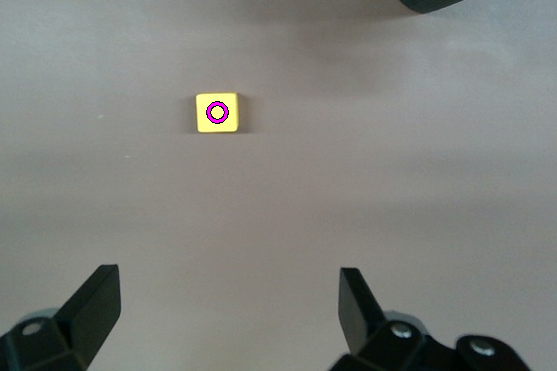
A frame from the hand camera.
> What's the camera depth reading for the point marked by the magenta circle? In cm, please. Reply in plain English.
48 cm from the camera.
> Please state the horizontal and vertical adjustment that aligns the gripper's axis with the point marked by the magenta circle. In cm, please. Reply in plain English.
Adjust 4 cm to the left and 6 cm up.
